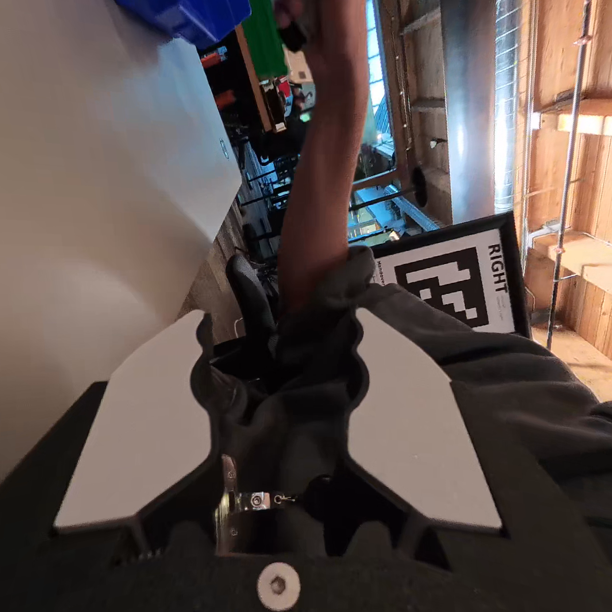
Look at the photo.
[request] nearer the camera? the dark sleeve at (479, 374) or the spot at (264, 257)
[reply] dark sleeve at (479, 374)
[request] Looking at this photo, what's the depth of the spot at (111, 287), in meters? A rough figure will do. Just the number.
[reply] 0.18
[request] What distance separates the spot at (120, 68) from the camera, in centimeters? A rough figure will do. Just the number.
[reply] 28
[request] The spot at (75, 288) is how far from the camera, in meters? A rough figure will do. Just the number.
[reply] 0.16
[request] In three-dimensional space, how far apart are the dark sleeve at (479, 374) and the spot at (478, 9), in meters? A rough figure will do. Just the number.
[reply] 4.41
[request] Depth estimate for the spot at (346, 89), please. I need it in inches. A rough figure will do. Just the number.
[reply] 15
